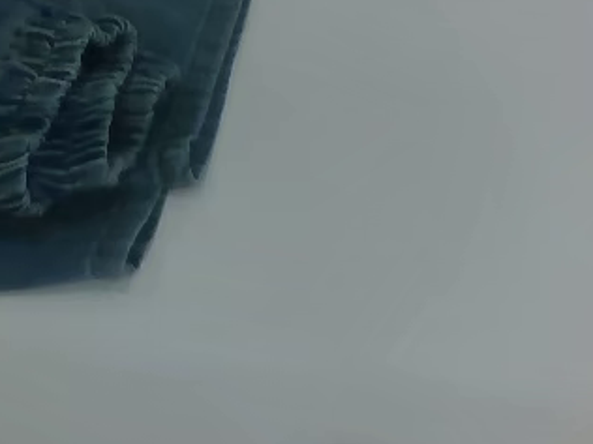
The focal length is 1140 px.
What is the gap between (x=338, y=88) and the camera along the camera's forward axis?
0.641m

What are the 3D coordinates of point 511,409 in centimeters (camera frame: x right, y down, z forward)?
(9.4, 8.3, 51.6)

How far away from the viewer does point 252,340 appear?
0.529 metres

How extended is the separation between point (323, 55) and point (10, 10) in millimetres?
180

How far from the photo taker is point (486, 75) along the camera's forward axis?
2.148ft

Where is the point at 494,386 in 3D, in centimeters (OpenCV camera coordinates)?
(8.8, 7.4, 52.3)

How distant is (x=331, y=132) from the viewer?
0.619 meters

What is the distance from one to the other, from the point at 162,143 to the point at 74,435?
0.164 meters

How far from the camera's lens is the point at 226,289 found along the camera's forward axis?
547 millimetres

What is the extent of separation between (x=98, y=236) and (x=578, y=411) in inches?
9.09

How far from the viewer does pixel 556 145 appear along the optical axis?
2.042 feet

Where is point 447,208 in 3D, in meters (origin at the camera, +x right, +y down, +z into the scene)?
(0.076, -0.007, 0.589)

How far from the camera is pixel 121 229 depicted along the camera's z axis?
0.543 meters

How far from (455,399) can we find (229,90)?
0.726 ft

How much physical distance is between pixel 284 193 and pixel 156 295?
0.092 m

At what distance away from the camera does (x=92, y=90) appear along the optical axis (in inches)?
21.64

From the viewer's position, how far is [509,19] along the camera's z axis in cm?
68.7
